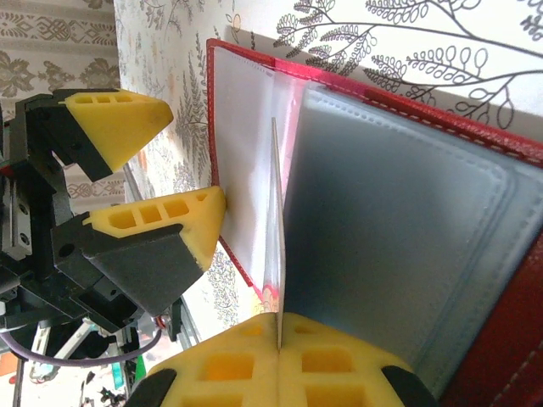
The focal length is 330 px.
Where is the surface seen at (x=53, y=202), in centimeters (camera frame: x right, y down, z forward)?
(-11.6, -0.1, 17.3)

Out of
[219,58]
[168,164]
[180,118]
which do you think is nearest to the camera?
[219,58]

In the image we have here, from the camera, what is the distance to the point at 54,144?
0.21 metres

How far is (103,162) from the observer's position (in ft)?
0.76

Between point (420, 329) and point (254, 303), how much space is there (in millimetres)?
107

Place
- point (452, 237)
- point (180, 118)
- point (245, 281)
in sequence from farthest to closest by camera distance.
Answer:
point (180, 118), point (245, 281), point (452, 237)

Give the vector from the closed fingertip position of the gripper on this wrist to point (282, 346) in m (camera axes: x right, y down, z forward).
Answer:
(0.001, -0.005, -0.022)

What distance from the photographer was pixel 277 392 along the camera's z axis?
2.24 inches

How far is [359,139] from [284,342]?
49mm

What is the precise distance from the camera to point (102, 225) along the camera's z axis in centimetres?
13.4

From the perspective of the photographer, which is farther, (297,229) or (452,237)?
(297,229)

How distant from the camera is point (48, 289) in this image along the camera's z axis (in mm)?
150

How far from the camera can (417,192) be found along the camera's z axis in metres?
0.07

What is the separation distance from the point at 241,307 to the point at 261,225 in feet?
0.24

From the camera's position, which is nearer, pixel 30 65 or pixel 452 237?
pixel 452 237

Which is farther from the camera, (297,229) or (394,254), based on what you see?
(297,229)

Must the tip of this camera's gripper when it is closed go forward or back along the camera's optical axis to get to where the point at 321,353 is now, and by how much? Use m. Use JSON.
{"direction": "back", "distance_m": 0.023}

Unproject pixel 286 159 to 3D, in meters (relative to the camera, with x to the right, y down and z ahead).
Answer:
(0.004, -0.014, 0.106)

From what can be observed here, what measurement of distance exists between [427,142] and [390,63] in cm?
2.6

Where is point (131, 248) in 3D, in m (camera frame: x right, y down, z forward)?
(-0.056, 0.018, 0.129)

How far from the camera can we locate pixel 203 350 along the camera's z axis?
7.0 centimetres

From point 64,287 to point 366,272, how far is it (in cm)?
14.2

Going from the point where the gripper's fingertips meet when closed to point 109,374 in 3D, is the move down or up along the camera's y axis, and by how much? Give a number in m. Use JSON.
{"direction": "down", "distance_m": 1.867}

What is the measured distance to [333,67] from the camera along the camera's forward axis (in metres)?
0.10

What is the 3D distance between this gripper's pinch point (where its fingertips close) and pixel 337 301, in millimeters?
19

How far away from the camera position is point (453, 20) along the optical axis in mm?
64
